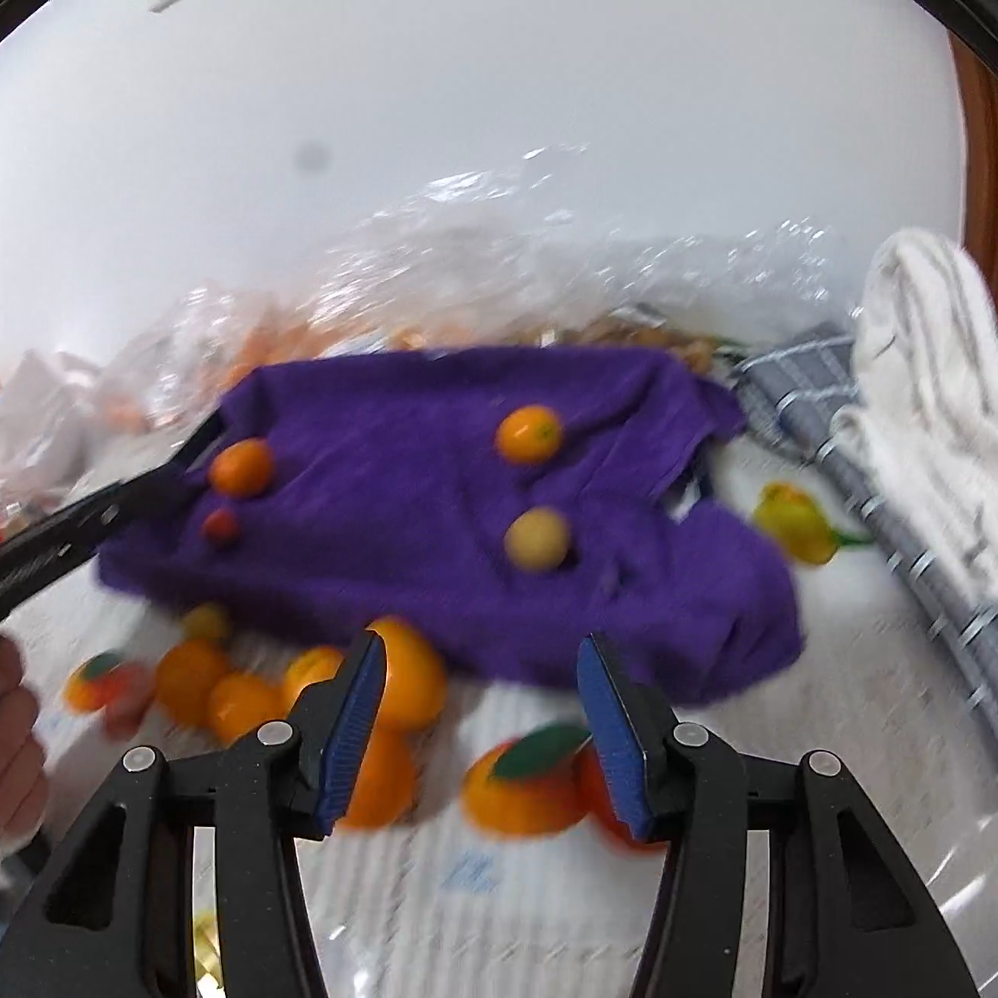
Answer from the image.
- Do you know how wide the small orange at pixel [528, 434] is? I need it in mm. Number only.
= 36
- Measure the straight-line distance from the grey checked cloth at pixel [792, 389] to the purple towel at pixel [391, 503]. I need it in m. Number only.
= 0.250
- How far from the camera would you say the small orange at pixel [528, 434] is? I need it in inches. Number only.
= 9.5
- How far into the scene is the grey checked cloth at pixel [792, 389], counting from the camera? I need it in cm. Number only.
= 23.6
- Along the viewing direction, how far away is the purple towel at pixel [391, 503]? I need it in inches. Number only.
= 10.0
